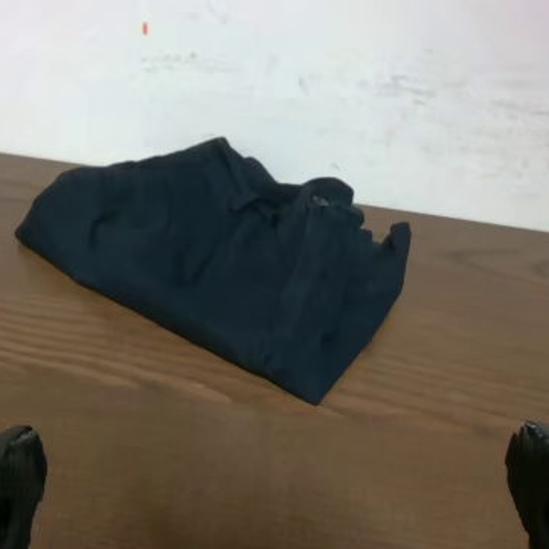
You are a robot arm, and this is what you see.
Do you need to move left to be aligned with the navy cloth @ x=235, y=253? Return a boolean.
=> True
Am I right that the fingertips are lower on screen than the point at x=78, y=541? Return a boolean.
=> False.
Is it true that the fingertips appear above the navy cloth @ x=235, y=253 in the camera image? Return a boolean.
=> False.
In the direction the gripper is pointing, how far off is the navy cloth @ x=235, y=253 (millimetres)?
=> 330 millimetres.
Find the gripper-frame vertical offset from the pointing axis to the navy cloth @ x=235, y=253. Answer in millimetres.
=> 103 millimetres down.
